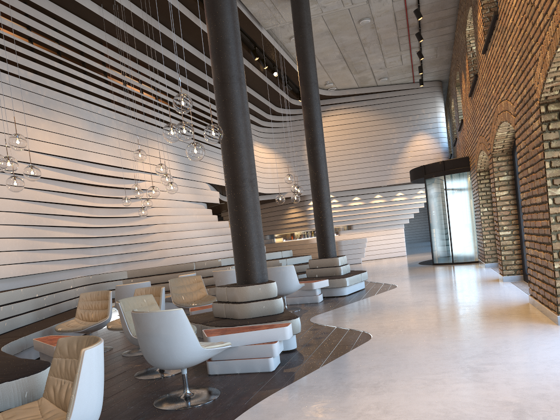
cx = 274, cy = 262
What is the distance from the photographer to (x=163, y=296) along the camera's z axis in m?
5.93

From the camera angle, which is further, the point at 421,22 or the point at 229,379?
the point at 421,22

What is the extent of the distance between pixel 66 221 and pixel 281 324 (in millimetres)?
5071

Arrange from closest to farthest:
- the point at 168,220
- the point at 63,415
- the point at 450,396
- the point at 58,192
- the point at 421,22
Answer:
the point at 63,415 < the point at 450,396 < the point at 58,192 < the point at 168,220 < the point at 421,22

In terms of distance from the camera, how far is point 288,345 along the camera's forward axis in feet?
16.5

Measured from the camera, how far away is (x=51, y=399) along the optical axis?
2684 mm

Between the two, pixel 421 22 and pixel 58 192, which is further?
pixel 421 22

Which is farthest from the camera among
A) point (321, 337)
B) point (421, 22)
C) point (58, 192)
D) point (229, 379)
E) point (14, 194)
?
point (421, 22)

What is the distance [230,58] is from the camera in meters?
5.38

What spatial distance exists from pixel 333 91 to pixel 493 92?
9893 millimetres

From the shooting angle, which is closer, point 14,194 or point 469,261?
point 14,194

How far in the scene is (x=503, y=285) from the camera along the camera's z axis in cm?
806

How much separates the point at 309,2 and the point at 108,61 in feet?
13.4

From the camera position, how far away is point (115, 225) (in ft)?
31.1

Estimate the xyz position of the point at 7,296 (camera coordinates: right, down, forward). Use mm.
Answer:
(-3529, 450, 6385)

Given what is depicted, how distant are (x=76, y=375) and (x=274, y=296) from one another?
10.7 feet

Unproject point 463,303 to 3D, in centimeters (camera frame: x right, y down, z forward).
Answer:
(263, 58, 671)

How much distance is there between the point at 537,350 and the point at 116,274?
26.1 ft

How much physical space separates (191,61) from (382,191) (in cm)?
919

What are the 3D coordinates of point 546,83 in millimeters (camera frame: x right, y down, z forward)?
(2546, -1667, 4510)

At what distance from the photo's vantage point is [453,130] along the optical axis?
17.5 m

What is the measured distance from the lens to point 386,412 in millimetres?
3065

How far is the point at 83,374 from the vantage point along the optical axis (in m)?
2.30
